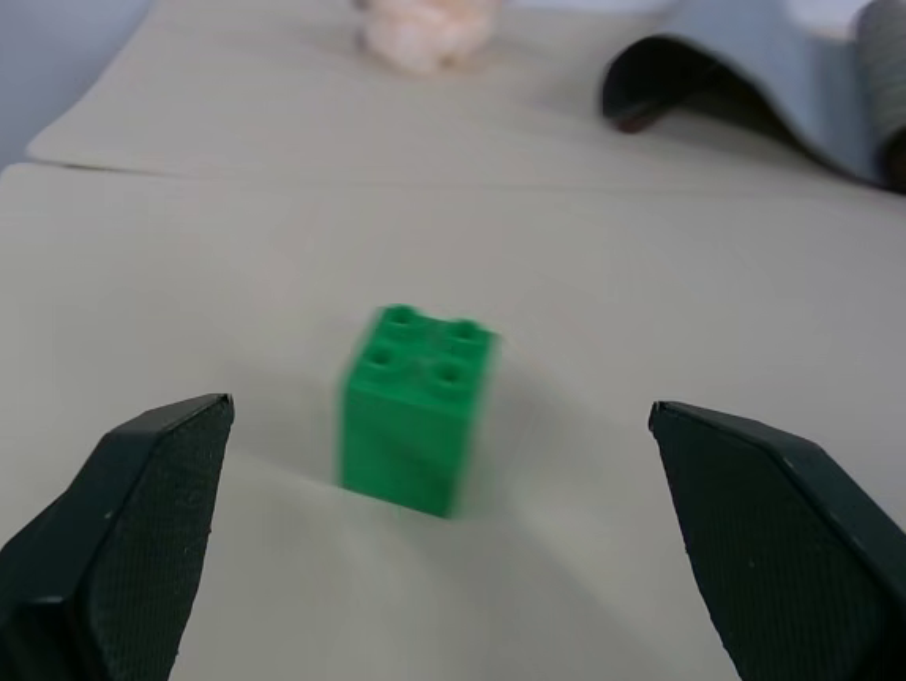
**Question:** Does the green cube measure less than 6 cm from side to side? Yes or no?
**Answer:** yes

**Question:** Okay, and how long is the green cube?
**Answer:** 4.5 cm

